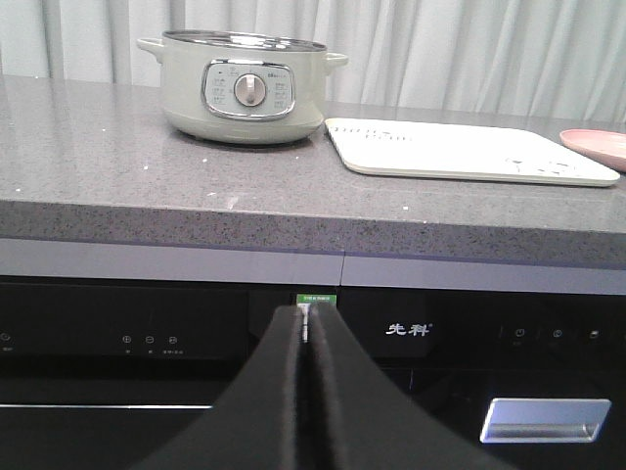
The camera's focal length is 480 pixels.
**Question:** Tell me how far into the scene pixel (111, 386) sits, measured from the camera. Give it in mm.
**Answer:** 552

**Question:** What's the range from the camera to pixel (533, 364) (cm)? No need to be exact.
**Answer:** 60

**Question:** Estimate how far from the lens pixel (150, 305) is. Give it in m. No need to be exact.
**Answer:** 0.52

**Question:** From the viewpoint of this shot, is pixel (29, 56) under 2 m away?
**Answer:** Yep.

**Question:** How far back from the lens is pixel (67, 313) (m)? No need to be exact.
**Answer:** 0.52

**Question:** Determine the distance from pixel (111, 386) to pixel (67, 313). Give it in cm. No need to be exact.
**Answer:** 10

